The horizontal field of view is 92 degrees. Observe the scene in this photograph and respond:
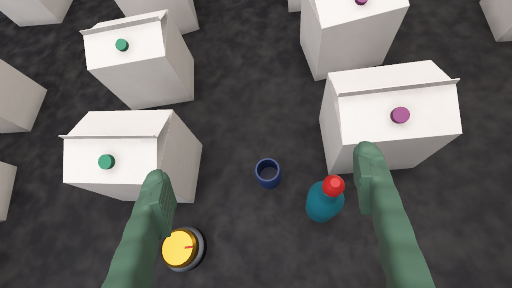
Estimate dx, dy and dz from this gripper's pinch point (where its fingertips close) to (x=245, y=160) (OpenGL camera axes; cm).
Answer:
(-3.4, -2.6, -55.5)

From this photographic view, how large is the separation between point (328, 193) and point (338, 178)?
0.101ft

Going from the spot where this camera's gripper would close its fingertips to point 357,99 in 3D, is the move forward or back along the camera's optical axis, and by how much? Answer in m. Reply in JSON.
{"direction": "forward", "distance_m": 0.314}

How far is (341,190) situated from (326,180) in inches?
1.14

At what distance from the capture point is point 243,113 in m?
0.796

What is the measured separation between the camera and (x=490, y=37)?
2.576ft

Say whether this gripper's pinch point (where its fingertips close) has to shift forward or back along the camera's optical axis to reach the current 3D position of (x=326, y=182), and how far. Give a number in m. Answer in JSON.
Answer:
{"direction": "forward", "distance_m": 0.250}

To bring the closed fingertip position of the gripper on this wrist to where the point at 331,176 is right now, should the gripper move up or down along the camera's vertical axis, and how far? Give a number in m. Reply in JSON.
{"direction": "down", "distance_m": 0.034}

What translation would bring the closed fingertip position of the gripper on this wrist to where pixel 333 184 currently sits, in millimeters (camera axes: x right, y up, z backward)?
(126, -45, -240)

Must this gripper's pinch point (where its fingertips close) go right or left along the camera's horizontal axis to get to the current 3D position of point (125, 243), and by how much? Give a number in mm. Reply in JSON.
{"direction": "left", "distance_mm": 62}

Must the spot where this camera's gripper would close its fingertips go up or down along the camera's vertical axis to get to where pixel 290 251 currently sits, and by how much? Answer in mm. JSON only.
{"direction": "down", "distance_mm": 245}

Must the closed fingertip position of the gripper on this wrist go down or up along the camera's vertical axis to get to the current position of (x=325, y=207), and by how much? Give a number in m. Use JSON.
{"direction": "down", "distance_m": 0.106}

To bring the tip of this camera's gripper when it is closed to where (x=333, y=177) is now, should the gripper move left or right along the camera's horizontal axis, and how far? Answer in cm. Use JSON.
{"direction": "right", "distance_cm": 12.8}

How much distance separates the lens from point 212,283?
613mm

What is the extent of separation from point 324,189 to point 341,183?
0.031 metres

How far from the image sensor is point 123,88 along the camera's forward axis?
2.460 ft

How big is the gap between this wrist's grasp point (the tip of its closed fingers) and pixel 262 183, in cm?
47.7

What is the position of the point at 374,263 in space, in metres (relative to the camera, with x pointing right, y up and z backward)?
(0.278, -0.280, -0.584)

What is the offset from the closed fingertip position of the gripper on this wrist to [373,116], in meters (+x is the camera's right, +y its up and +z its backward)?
(0.225, 0.076, -0.309)

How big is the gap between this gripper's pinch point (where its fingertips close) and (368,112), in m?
0.388
